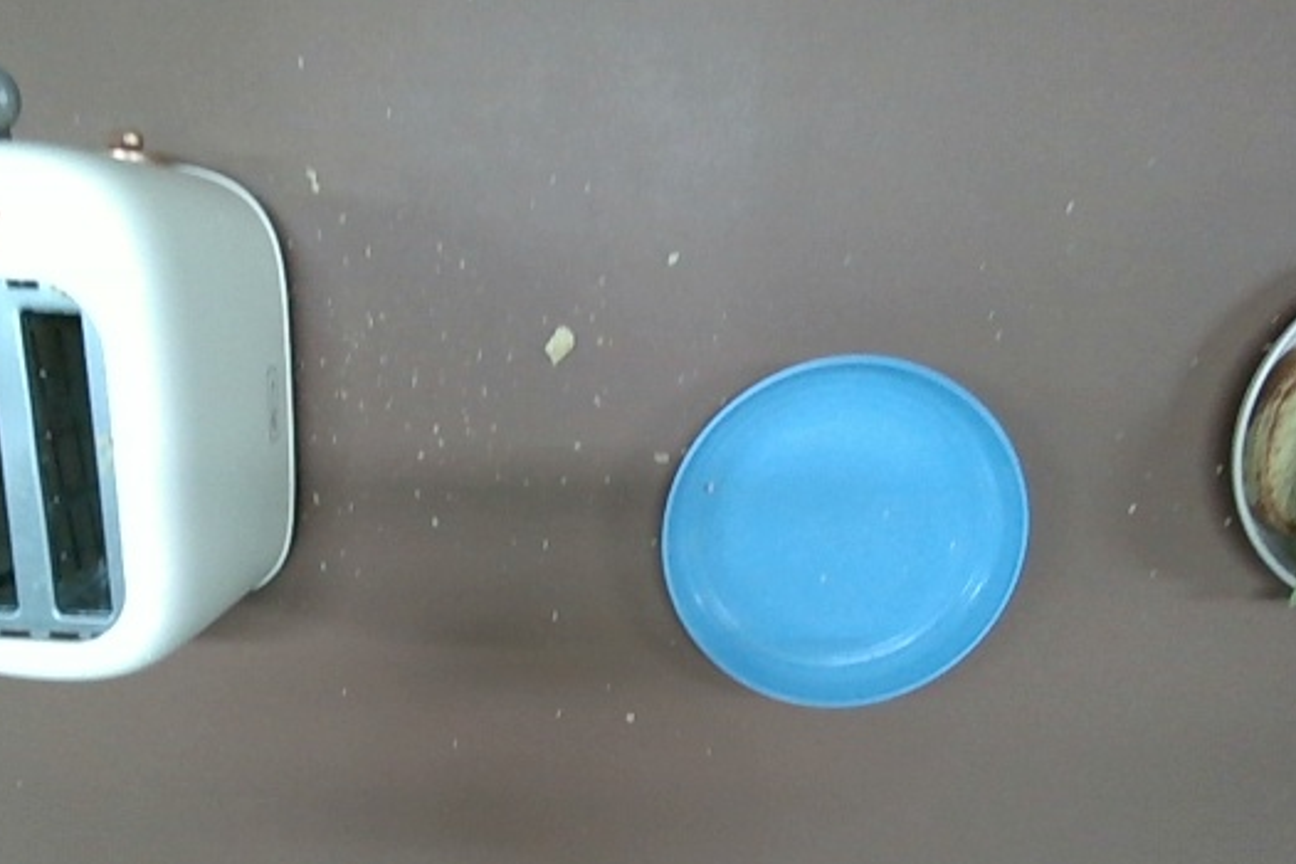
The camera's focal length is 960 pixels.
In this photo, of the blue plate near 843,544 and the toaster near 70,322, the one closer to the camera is the toaster.
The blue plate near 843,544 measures 19.8 cm across.
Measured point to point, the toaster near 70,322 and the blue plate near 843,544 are 40.3 cm apart.
